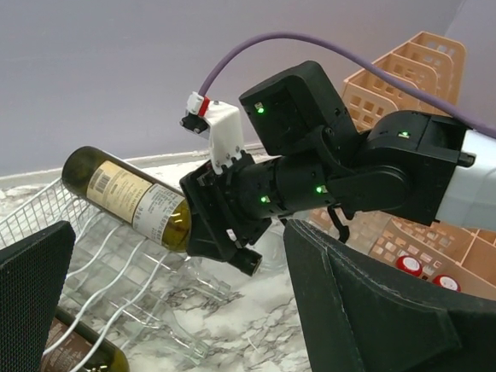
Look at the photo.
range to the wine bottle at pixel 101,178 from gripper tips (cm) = 36.1
